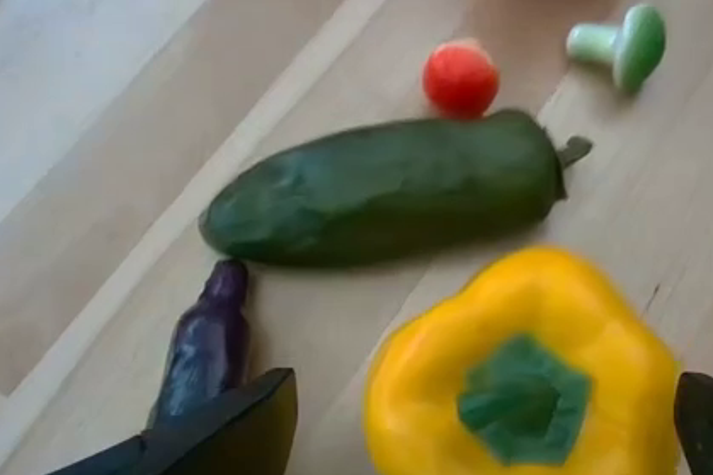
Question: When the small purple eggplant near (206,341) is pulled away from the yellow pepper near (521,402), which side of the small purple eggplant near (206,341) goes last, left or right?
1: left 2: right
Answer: 2: right

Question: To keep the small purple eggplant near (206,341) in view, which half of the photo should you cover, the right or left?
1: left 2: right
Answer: 2: right

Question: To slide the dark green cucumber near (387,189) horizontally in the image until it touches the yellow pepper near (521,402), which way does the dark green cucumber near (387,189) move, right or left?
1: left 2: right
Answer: 2: right

